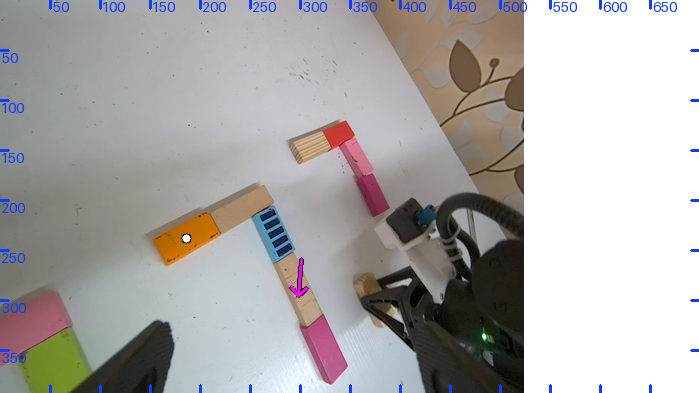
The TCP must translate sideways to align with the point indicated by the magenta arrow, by 0.002 m to the right.
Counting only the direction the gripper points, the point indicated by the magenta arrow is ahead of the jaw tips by 0.145 m.
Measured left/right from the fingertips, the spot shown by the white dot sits 0.111 m to the left.
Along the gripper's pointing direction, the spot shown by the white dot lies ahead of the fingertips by 0.145 m.
